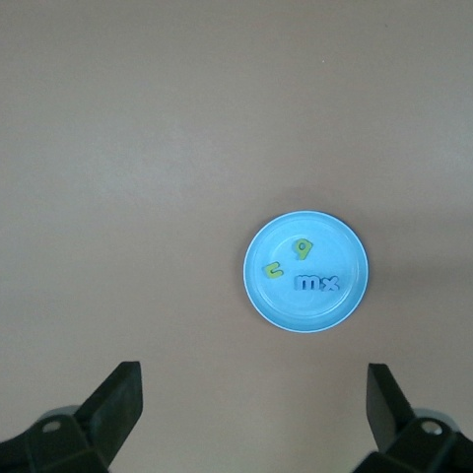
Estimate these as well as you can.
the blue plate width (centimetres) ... 20.0
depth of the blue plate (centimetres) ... 63.3
